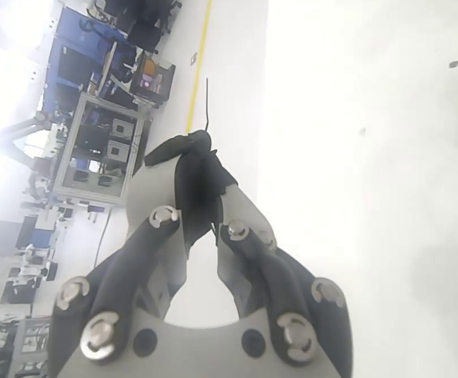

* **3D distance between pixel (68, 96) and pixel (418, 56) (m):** 3.700
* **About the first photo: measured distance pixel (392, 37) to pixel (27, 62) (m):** 9.568
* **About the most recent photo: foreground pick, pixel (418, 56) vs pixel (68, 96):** pixel (418, 56)
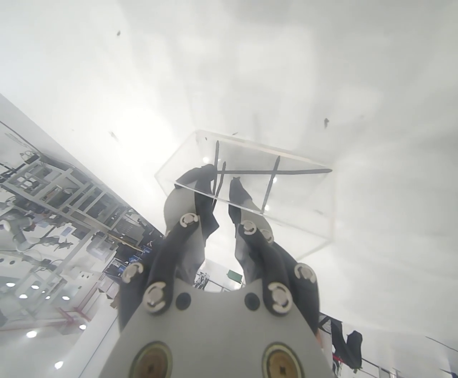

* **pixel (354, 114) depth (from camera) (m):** 0.071
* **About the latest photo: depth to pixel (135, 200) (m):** 0.363
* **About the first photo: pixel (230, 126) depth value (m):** 1.794
